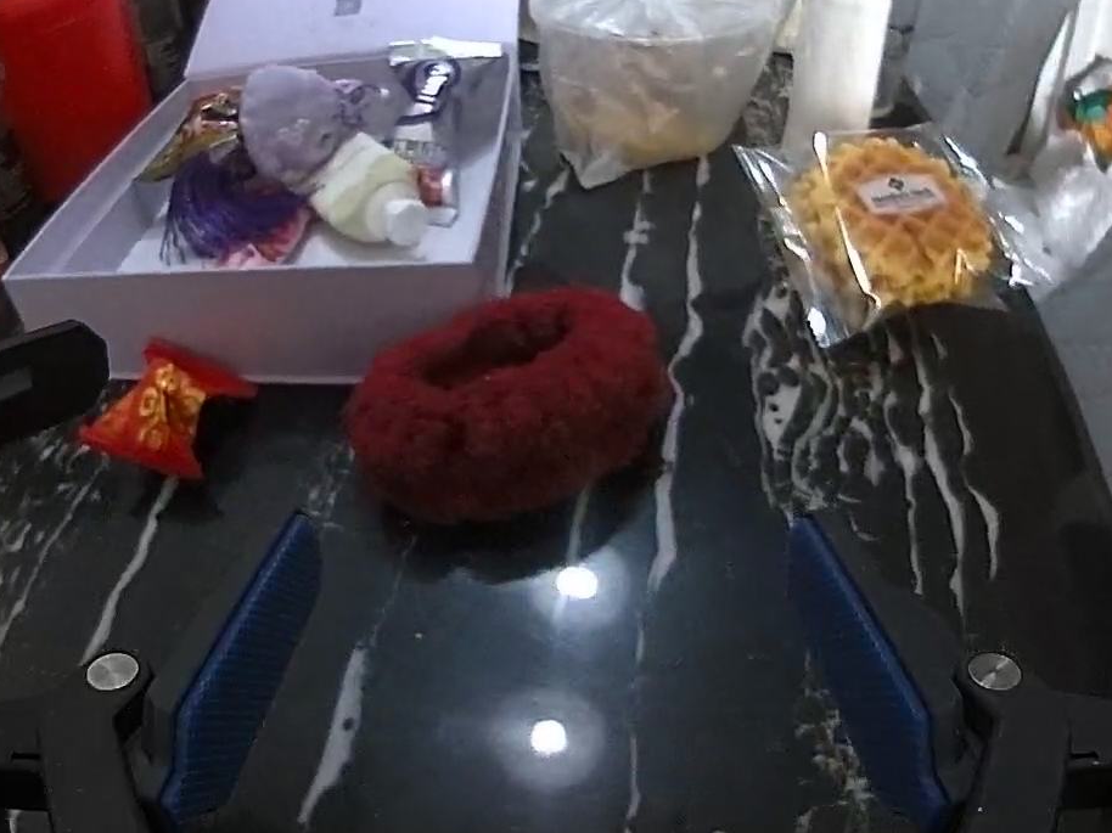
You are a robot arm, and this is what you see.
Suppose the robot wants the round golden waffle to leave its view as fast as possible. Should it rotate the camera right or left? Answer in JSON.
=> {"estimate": "left"}
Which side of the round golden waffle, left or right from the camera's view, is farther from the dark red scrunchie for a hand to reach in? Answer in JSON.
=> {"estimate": "right"}
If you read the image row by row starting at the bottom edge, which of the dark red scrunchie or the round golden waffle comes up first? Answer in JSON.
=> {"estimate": "the dark red scrunchie"}
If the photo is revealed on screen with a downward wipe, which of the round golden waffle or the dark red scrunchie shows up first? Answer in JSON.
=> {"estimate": "the round golden waffle"}
